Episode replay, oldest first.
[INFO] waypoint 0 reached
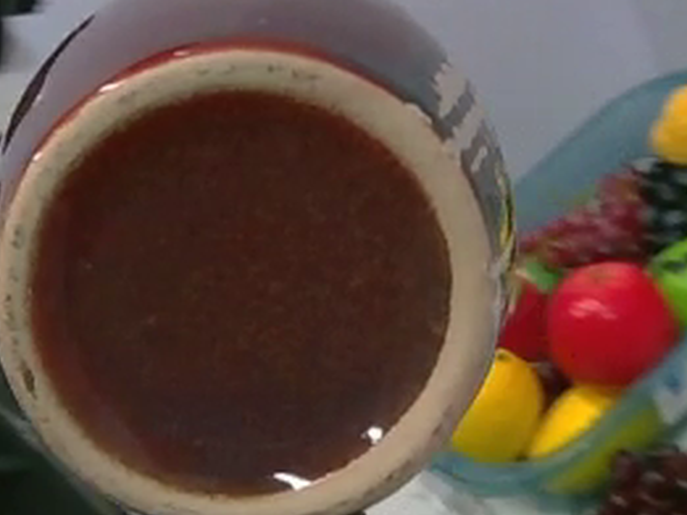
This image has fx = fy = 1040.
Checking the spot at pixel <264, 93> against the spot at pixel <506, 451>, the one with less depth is the spot at pixel <264, 93>.
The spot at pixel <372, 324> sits 4 inches from the camera.
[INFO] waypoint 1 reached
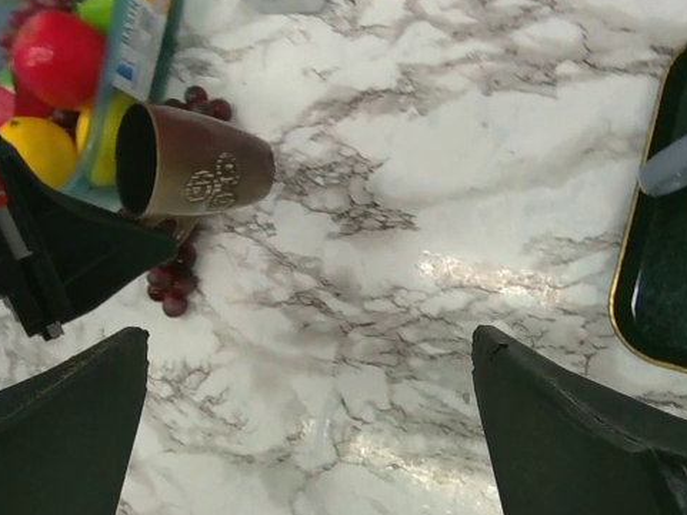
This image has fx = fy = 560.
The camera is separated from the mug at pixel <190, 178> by 12 inches.
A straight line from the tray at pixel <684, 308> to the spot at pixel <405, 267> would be 7 inches long.
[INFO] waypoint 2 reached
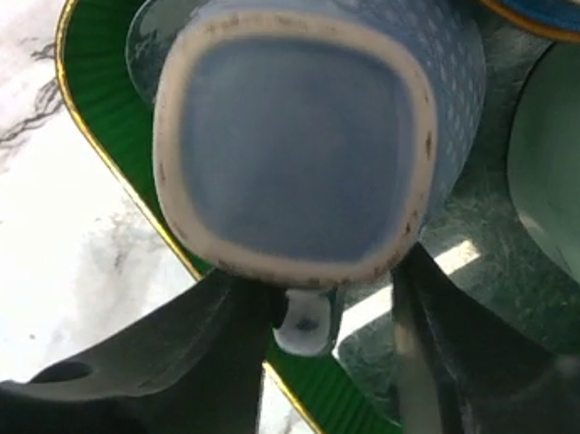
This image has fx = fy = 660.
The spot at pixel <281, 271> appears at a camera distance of 4 inches.
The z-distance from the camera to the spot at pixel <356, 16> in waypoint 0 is 4 inches.
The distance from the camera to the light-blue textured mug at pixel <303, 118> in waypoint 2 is 4 inches.
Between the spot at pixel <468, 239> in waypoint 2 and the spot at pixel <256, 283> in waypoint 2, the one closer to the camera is the spot at pixel <256, 283> in waypoint 2.
